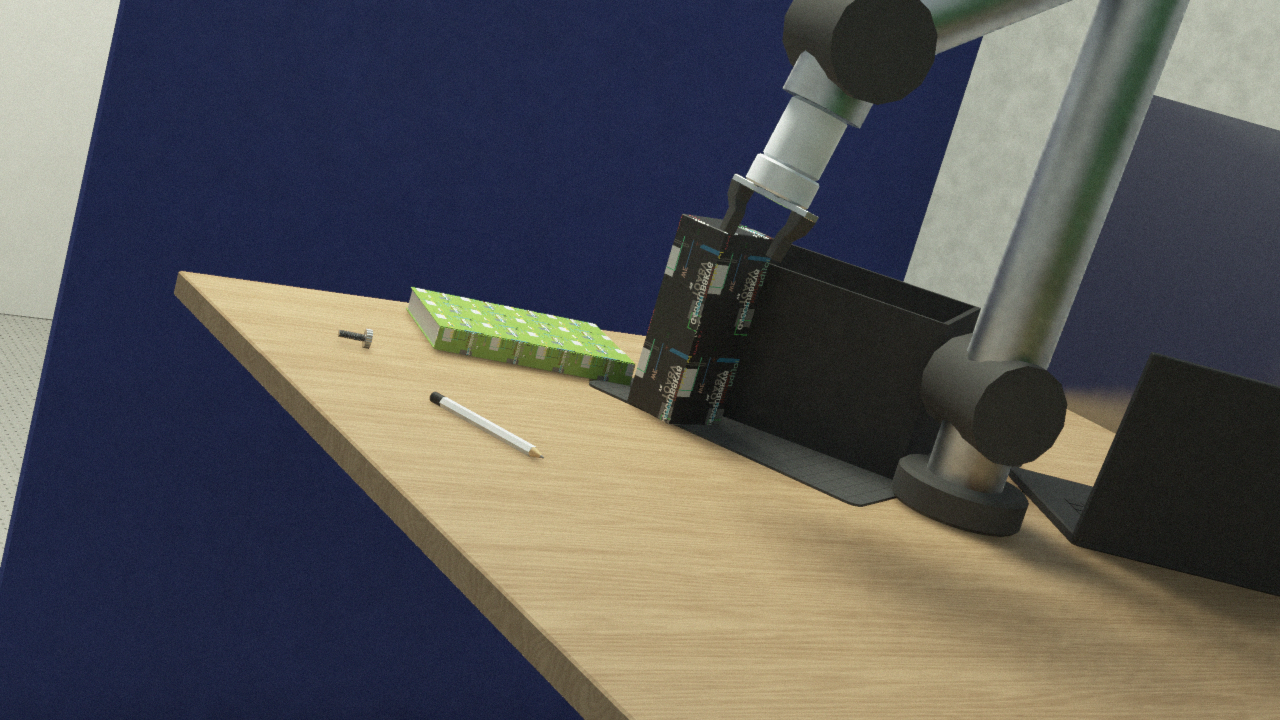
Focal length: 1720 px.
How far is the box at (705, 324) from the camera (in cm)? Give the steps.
Physical span ~ 9.7 cm
Edge pixels: (654, 309), (746, 336)
Span in pixels = sqrt((746 - 654)**2 + (336 - 309)**2) = 96 px
Distance = focal length * physical span / span in pixels = 1720 * 9.7 / 96 = 173.8 cm
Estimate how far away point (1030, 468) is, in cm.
200.6
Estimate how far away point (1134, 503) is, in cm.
170.9
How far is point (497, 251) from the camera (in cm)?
236.3
